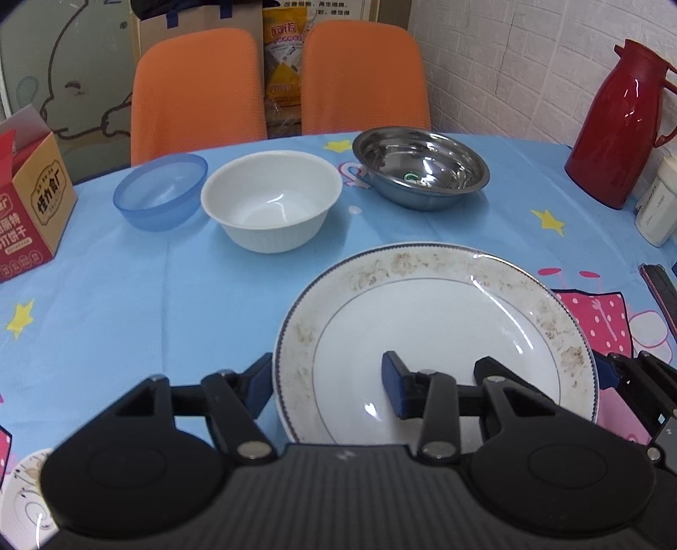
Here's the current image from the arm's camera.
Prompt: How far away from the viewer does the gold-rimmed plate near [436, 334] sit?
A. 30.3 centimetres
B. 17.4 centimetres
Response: B

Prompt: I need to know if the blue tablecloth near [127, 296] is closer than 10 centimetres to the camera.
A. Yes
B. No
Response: B

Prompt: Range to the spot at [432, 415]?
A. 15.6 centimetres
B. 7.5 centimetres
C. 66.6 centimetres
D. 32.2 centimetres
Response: B

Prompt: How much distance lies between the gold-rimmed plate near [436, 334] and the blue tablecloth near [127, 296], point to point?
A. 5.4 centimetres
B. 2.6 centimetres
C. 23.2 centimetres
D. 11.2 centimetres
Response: C

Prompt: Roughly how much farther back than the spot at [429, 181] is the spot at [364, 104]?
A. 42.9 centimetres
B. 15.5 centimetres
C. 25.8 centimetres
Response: A

